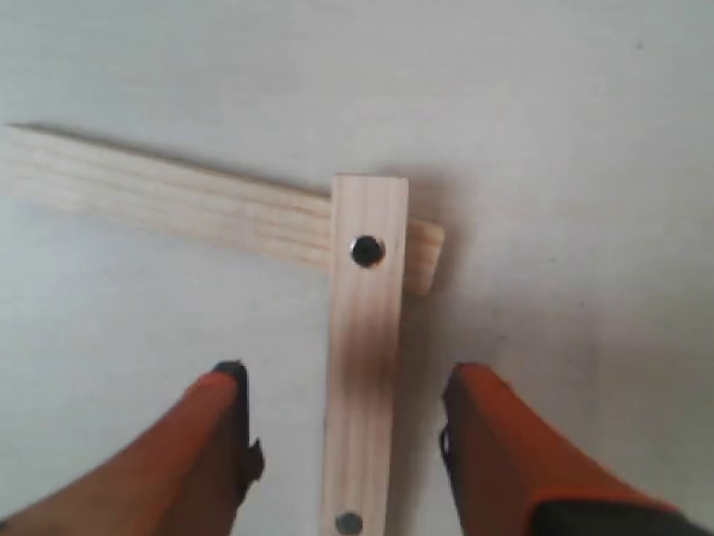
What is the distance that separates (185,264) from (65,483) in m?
0.069

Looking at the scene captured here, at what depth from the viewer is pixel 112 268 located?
149 millimetres

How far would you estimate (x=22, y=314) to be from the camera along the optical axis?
15.2cm

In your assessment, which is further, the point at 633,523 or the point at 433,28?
the point at 433,28

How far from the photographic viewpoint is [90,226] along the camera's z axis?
0.146m

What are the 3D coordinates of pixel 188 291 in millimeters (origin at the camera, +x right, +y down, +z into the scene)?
(-42, 6, 149)

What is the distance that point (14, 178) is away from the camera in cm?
14.0

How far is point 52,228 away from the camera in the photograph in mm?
146

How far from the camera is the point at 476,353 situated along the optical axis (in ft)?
0.494

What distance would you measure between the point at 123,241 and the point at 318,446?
72 millimetres

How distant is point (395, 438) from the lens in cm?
15.6

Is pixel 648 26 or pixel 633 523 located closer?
pixel 633 523

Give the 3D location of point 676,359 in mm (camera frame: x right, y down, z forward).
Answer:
(79, 23, 149)

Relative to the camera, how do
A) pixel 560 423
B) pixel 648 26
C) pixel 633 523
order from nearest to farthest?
pixel 633 523 < pixel 648 26 < pixel 560 423

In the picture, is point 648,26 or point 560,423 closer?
point 648,26

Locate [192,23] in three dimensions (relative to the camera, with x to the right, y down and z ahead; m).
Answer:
(-0.038, -0.057, 0.136)

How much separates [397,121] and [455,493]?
0.082 metres

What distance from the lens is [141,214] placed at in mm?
142

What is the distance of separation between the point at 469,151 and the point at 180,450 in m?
0.093

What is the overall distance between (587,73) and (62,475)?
16.7 cm

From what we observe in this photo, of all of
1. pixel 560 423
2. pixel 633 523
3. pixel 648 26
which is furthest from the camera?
pixel 560 423

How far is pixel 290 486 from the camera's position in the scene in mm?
159
